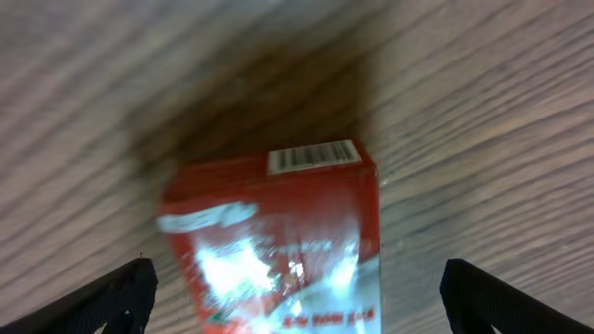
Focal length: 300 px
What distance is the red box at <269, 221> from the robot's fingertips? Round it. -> approx. 2 centimeters
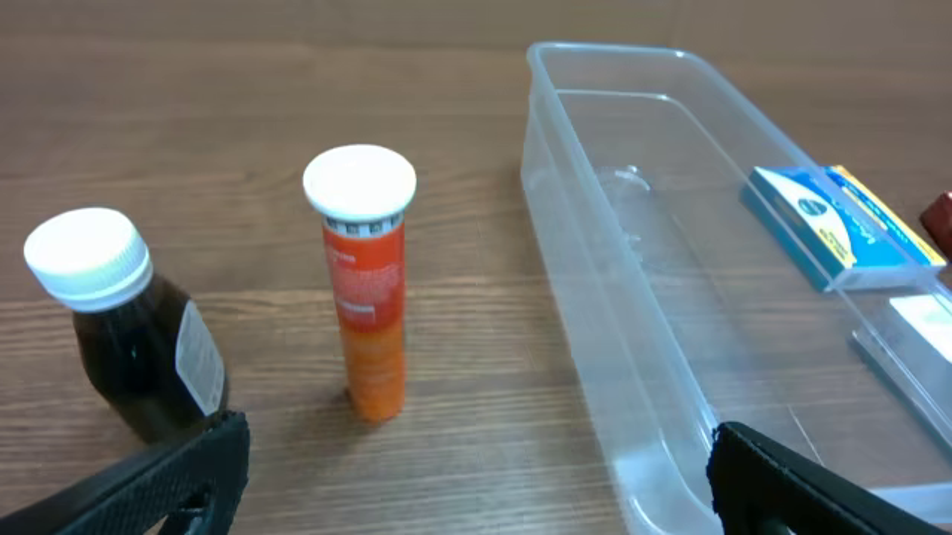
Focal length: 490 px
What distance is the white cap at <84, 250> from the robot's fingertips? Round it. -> approx. 14 centimeters
